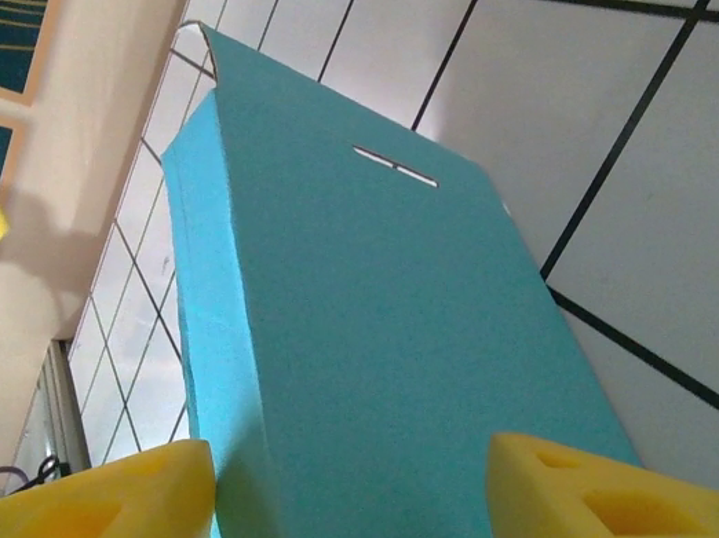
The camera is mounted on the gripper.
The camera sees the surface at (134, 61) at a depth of 0.637 metres.
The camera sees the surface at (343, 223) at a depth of 0.132 metres.
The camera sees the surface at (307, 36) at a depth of 0.354 metres.
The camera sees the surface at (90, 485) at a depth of 0.072 metres.
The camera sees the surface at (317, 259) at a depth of 0.118 metres.
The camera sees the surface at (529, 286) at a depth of 0.178 metres.
